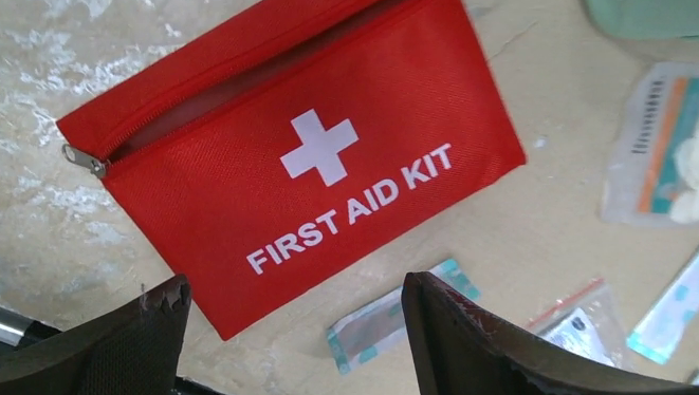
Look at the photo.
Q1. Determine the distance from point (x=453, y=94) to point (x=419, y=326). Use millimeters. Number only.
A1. 122

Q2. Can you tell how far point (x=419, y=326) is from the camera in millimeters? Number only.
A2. 139

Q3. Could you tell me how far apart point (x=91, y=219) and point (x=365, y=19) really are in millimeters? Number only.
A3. 163

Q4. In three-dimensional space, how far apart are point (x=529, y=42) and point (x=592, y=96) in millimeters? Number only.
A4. 51

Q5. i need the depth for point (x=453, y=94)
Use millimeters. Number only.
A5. 218

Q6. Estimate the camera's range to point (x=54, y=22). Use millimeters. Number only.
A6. 190

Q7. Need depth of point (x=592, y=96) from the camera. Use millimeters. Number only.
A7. 256

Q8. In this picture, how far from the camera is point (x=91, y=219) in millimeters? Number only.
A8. 219

